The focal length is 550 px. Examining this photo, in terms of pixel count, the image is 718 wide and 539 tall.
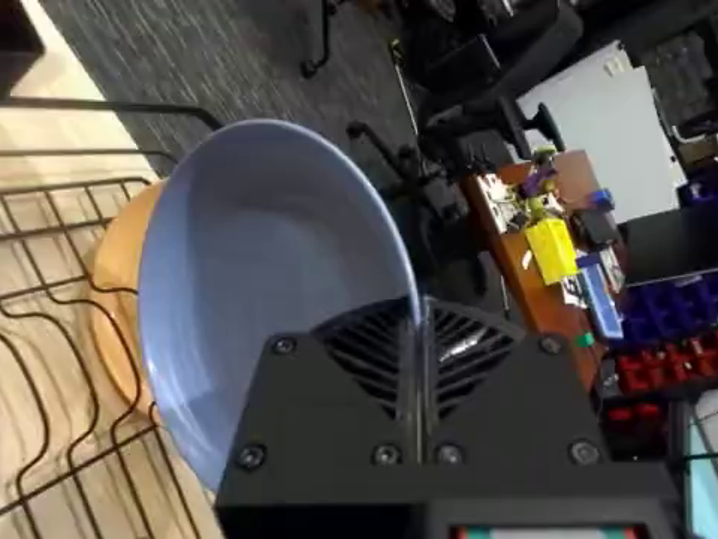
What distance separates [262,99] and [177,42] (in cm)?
34.1

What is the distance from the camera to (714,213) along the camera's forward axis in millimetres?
2422

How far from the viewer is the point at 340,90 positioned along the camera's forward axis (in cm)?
248.6

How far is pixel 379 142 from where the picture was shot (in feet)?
8.357

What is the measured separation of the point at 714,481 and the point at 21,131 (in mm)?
2521

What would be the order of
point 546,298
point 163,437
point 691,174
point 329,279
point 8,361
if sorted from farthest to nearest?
point 691,174, point 546,298, point 163,437, point 8,361, point 329,279

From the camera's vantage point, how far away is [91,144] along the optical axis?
43.7 centimetres

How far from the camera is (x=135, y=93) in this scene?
1.593m

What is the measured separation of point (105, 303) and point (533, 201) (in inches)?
49.63

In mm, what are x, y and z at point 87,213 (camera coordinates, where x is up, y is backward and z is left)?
(40, -410, 192)

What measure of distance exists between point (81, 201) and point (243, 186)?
23.1 cm

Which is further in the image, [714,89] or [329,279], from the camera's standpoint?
[714,89]

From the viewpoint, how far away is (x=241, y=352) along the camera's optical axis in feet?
0.829

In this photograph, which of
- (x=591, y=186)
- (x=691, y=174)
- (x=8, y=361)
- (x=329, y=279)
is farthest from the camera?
(x=691, y=174)

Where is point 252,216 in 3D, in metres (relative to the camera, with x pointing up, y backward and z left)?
(0.023, -0.238, 0.045)

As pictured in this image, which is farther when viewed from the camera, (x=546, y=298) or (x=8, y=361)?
(x=546, y=298)

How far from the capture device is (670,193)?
3.092 metres

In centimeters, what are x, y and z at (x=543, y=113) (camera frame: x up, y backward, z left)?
(69.7, -235.7, -82.1)

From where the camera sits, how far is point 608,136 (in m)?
3.128

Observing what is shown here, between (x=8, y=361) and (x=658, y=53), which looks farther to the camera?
(x=658, y=53)

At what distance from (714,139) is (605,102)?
0.679 meters

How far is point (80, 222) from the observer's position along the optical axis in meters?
0.401

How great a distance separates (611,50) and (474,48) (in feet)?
2.811
